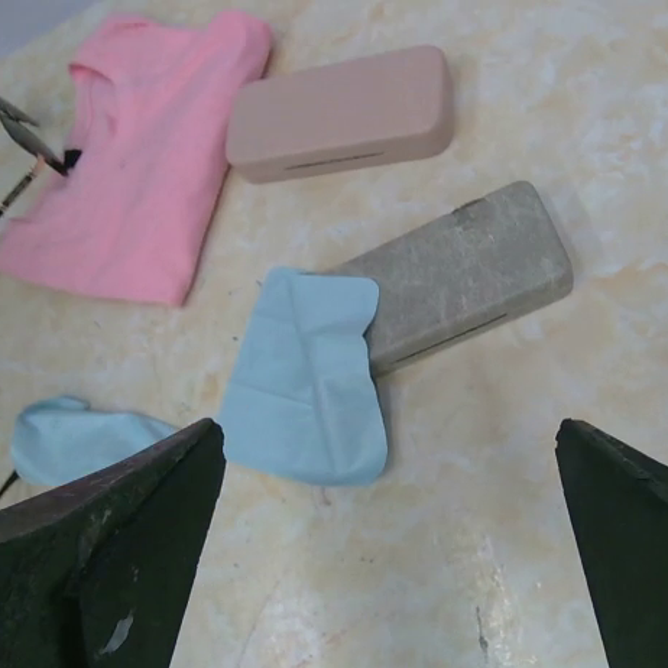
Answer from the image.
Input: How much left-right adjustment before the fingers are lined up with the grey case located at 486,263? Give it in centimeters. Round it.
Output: 5 cm right
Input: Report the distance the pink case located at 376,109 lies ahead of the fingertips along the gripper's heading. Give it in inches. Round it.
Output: 11 in
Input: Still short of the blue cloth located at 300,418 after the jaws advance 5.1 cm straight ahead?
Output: Yes
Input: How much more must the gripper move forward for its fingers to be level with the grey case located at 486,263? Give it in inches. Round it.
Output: 6 in
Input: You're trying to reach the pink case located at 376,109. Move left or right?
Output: Left
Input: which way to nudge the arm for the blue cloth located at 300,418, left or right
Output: Left
